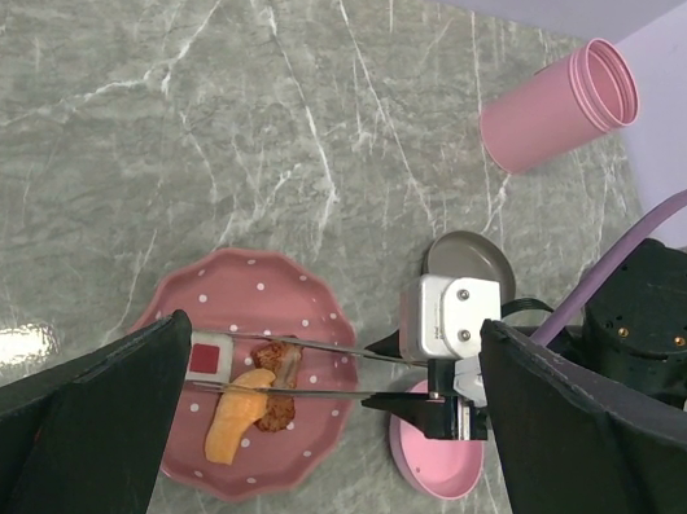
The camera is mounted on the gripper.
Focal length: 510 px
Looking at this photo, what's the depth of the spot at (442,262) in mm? 571
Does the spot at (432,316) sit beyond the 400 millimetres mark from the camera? No
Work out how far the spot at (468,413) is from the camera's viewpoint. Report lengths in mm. 283
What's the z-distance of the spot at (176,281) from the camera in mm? 392
